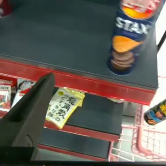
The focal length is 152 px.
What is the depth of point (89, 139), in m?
1.04
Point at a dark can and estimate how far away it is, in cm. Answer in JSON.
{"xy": [163, 110], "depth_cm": 53.3}
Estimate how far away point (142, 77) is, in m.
0.34
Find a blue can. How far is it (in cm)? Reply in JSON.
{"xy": [131, 37], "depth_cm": 24.1}
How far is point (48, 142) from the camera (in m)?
1.02
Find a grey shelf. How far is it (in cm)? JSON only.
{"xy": [55, 37], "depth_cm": 38.3}
